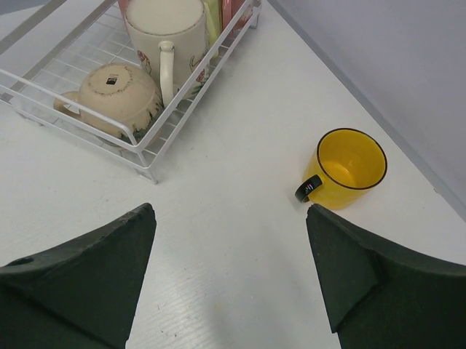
[request] Which one are the fingertips closer to: the black handle @ (314,182) or the cream mug @ (169,30)?
[reply] The black handle
[request] L/R offset to the yellow cup @ (346,165) from the tips?
[reply] 0.170 m to the right
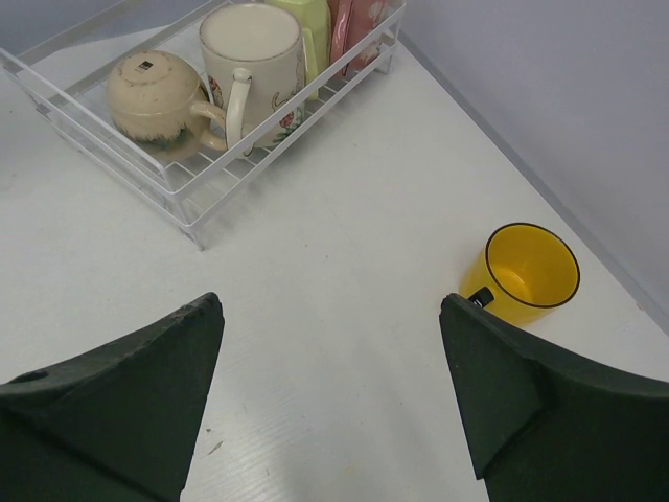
[request] L/R offset to the cup @ (249,41) from the tips?
[reply] 0.083 m to the left
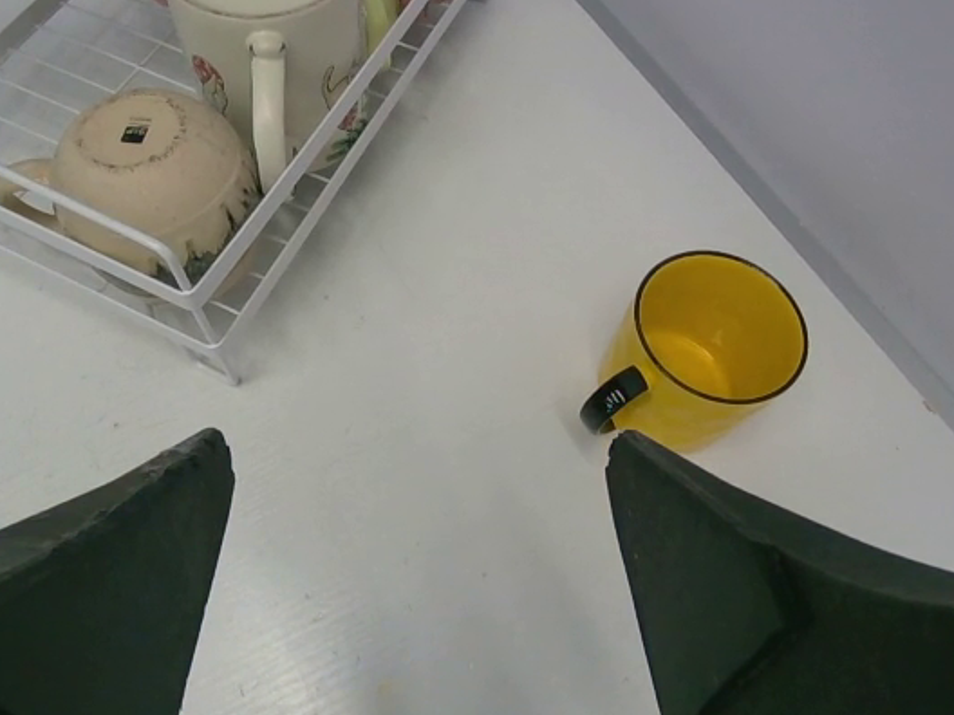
[request] L/R offset to the yellow cup @ (710,340) from the tips?
[reply] 0.173 m to the right
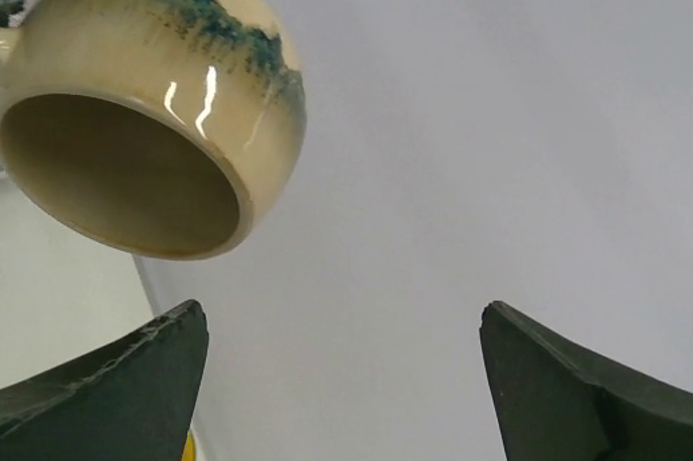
[request] L/R offset to the beige cup @ (204,143) from the tips?
[reply] 0.040 m to the left
